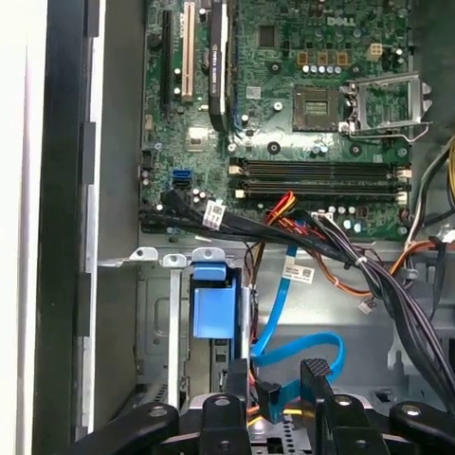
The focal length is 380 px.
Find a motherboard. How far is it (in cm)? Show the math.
Position in the image: (276, 97)
Edges: (143, 110), (420, 121)
Span in the image = √((420 − 143)² + (121 − 110)²) = 277 px
Real span ≈ 24.6 cm
Depth = focal length × real span / span in the image = 380 × 24.6 / 277 = 33.7 cm
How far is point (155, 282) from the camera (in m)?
0.353
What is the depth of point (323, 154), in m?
0.345
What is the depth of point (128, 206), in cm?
29.4
